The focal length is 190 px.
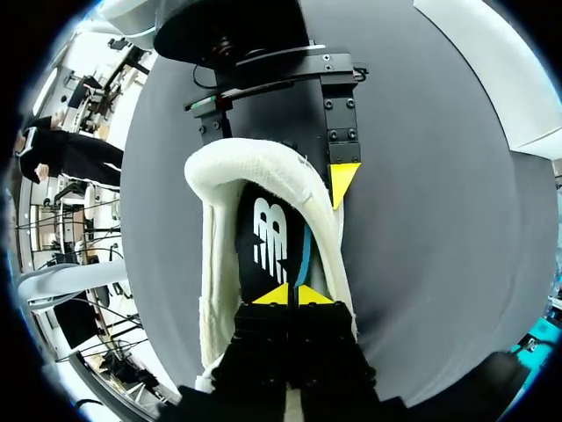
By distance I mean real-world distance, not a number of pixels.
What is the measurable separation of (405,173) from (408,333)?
16.9cm

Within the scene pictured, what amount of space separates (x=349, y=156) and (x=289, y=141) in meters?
0.079

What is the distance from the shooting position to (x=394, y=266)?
0.148 m

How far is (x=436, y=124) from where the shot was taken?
0.443 feet

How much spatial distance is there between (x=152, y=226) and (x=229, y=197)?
0.699ft

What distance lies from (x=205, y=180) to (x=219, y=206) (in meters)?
0.024

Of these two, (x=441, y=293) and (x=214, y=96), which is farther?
(x=441, y=293)

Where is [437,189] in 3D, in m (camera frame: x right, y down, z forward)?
(0.139, -0.026, 0.138)

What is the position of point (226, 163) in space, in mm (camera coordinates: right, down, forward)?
(-25, -20, 63)

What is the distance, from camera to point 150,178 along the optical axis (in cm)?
21.7

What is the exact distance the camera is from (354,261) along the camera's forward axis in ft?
0.514

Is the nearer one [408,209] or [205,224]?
[205,224]

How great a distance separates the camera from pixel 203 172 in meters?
0.064

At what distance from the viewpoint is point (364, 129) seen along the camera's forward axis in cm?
15.4

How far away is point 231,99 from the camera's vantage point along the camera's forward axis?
12.0 cm

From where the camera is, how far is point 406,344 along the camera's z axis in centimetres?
14.1

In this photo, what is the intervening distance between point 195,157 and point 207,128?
0.077 metres

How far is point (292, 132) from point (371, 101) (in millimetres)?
90

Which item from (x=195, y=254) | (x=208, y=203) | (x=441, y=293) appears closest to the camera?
(x=208, y=203)

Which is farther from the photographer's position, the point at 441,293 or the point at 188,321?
the point at 188,321

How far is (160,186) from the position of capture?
210mm

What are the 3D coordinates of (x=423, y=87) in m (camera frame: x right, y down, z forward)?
(0.152, -0.151, 0.135)

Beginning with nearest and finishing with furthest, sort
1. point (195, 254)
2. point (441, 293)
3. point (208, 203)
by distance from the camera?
point (208, 203)
point (441, 293)
point (195, 254)
